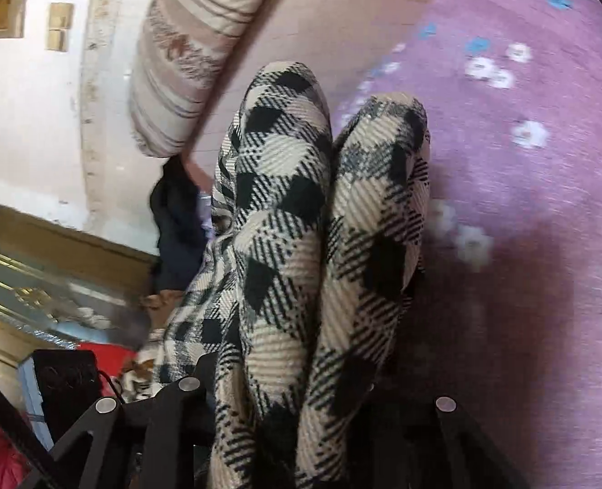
<question>Which is at a greater distance from the camera, the spot at pixel (270, 17) or the spot at pixel (455, 121)?</question>
<answer>The spot at pixel (270, 17).</answer>
<question>Which is at a greater distance from the camera, the spot at pixel (352, 105) or the spot at pixel (276, 295)?</question>
<answer>The spot at pixel (352, 105).</answer>
<question>Which is at a greater distance from the camera, the spot at pixel (320, 273) or the spot at pixel (439, 82)?</question>
<answer>The spot at pixel (439, 82).</answer>
